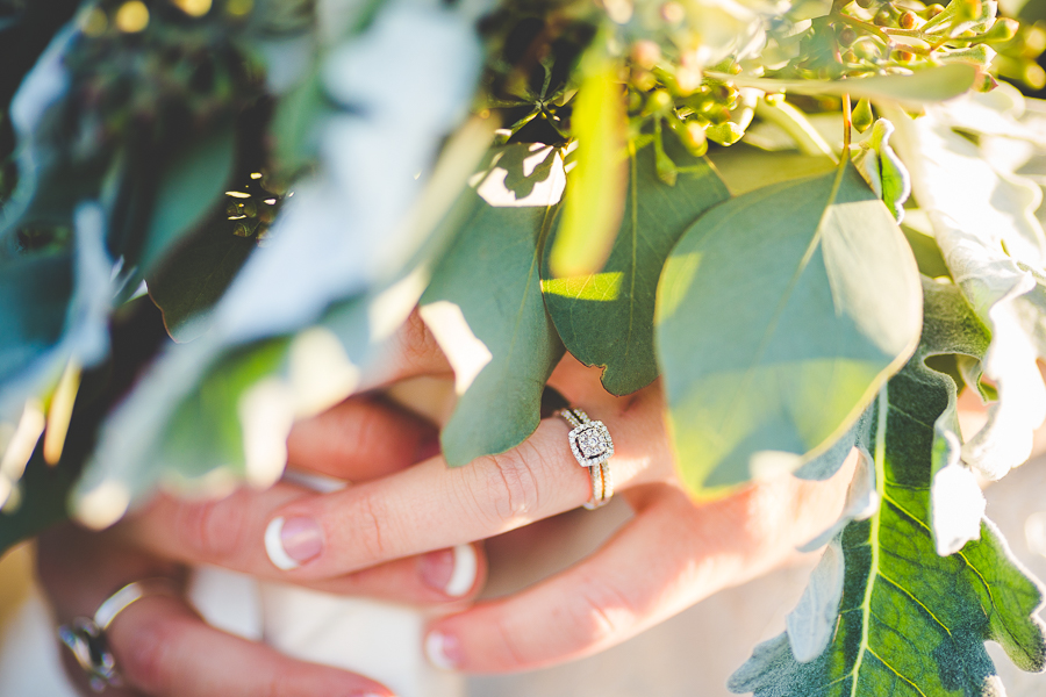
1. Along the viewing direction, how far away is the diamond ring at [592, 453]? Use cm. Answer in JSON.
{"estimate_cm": 14.3}
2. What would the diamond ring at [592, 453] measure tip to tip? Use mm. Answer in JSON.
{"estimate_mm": 19}
